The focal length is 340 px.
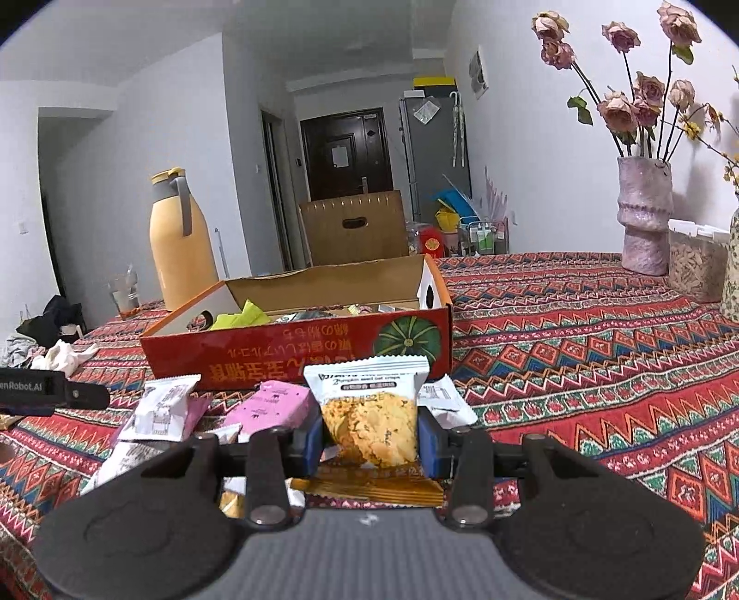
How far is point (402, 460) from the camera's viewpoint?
118 mm

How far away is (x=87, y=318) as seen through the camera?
3146mm

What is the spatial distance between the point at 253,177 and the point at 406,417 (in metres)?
3.35

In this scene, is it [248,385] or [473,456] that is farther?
[248,385]

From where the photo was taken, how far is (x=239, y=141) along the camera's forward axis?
256.8cm

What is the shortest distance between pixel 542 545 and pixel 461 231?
2170 millimetres

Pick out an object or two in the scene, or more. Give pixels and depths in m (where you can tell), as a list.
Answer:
- red cardboard box [296, 365]
- clear jar [698, 263]
- patterned cloth [578, 346]: 0.321 m
- white cracker packet [370, 416]: 0.129 m

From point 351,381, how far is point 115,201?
12.463 ft

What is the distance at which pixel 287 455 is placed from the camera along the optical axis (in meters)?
0.09

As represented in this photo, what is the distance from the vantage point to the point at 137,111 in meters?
2.21

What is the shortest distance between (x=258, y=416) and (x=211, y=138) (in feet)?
9.90

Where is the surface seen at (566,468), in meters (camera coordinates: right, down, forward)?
(0.051, 0.035, 0.074)

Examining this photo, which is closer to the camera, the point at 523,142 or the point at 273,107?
the point at 523,142

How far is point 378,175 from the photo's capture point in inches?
176.38

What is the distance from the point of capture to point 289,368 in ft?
1.02

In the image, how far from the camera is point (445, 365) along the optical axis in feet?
0.99

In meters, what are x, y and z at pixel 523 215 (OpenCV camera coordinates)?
(0.812, -0.629, 1.634)

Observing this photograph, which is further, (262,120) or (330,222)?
(262,120)
